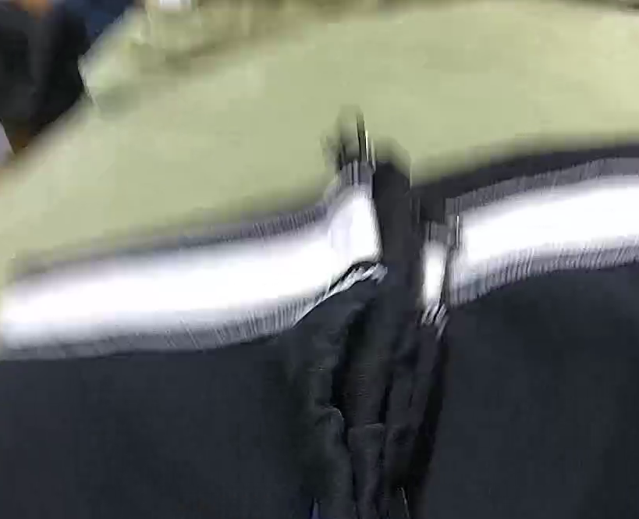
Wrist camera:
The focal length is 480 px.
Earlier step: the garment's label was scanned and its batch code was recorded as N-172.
> Could you estimate how far the point at [523, 452] is from the camera? Measure in millimetres. Roughly is fine.
111
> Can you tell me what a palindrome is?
A palindrome is a word or phrase that reads the same forwards and backwards, such as 'level'.
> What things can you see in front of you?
There is a black garment with a white inner band lying on a pale green surface, with some dark items in the background.
> I need to know which is nearer the camera, the point at [254, 293] or the point at [373, 23].
point at [254, 293]
> If you measured from the camera, would the point at [175, 195] or the black pants at [612, 441] be closer?
black pants at [612, 441]
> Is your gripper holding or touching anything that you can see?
No gripper is visible
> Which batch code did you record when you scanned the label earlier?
N-172
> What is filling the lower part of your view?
A black garment
